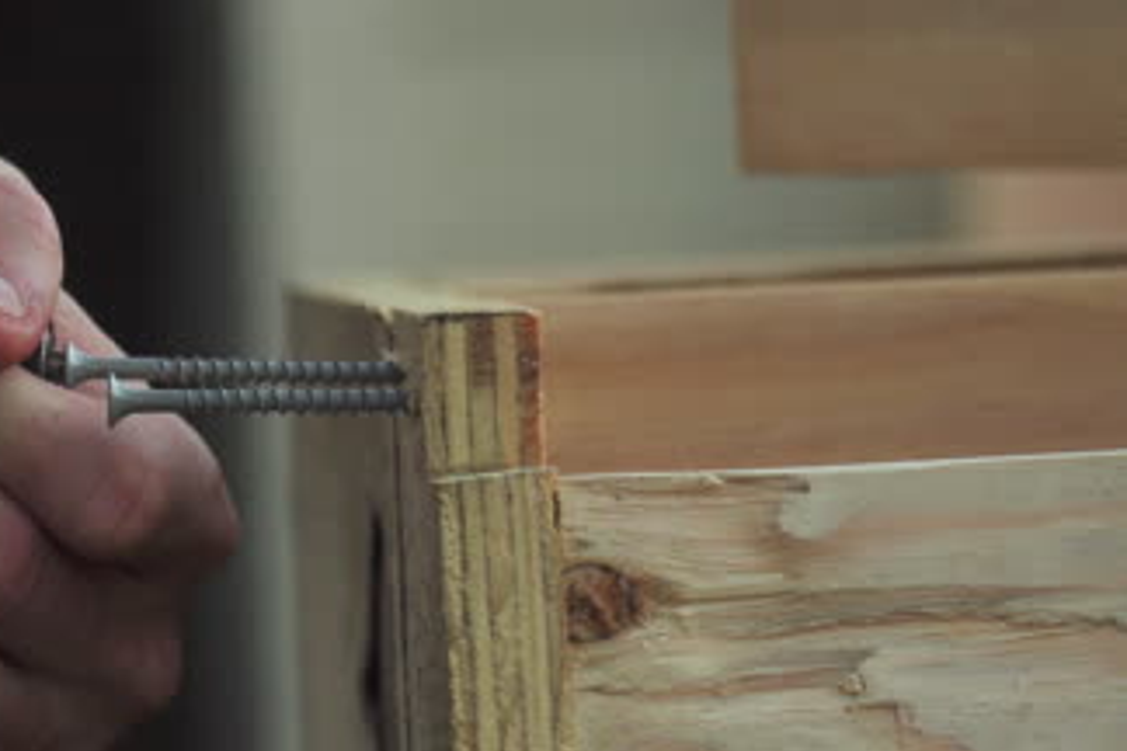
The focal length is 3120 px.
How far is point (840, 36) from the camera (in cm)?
48.2
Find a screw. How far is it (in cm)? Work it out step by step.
Location: (206, 370)
Opposite edges: (40, 366), (401, 373)
Size in the image = √((401 − 40)² + (373 − 366)²) = 361 px
Real size ≈ 5.0 cm
Depth = focal length × real size ÷ size in the image = 3120 × 5.0 ÷ 361 = 43.2 cm
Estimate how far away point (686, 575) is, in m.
0.364
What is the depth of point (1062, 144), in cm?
47.3
